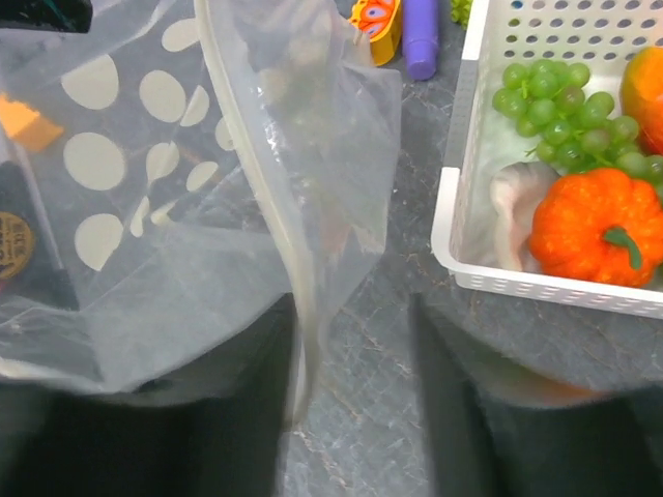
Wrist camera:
Give the along-axis distance from the fingertip plane to the orange pumpkin at (601, 223). Use a full sentence.

In the gripper's forward direction, the gap from the tips to the orange pumpkin at (601, 223) measures 9.8cm.

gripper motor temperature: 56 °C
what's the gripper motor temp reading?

The gripper motor is reading 56 °C.

The grapes at (565, 114) sit on which side of the fingers, left or right? Use a full sentence.

Aligning the TCP with the grapes at (565, 114) requires a shift to the right.

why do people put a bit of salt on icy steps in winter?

Salt lowers the freezing point of water, so the ice melts and the steps are less slippery.

How far must the jaws travel forward to reach the level of the grapes at (565, 114)? Use a full sentence.

The forward distance from the fingertips along the gripper's pointing direction to the grapes at (565, 114) is 19.2cm.

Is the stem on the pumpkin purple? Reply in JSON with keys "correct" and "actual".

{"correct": false, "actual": "the stem is green"}

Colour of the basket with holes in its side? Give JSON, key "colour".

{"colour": "white"}

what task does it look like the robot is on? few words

Probably sorting items into containers

Exercise: find the lateral displacement from the fingertips to the orange pumpkin at (601, 223). Use a full sentence.

The lateral move that lines the hand up with the orange pumpkin at (601, 223) is 14.5cm to the right.

